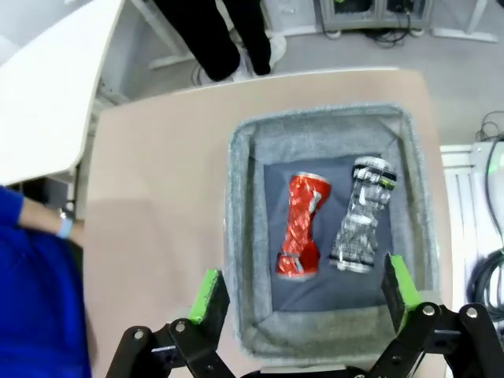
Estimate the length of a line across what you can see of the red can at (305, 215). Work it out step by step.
True size ≈ 12.0 cm
Opposite edges: (295, 277), (312, 174)
Size in the image = √((312 - 295)² + (277 - 174)²) = 104 px
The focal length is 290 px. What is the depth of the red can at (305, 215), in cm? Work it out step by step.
Distance from the camera = focal length · true size / size in the image = 290 · 12.0 / 104 = 33.5 cm
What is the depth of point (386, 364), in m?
0.069
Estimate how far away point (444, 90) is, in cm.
107.7
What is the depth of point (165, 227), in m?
0.423
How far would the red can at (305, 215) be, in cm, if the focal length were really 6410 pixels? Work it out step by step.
Distance from the camera = focal length · true size / size in the image = 6410 · 12.0 / 104 = 739.6 cm
